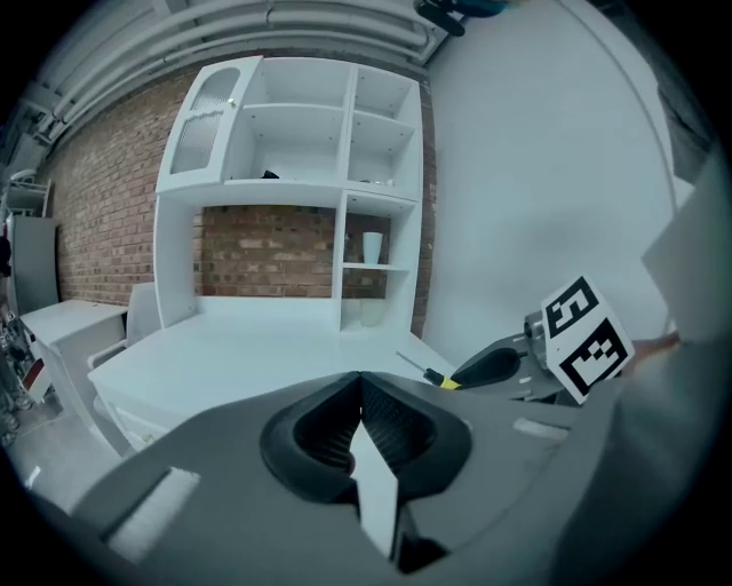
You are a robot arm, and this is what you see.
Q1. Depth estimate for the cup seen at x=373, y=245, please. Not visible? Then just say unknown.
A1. Roughly 677 millimeters.

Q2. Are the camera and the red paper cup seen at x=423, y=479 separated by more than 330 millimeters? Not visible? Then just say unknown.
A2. unknown

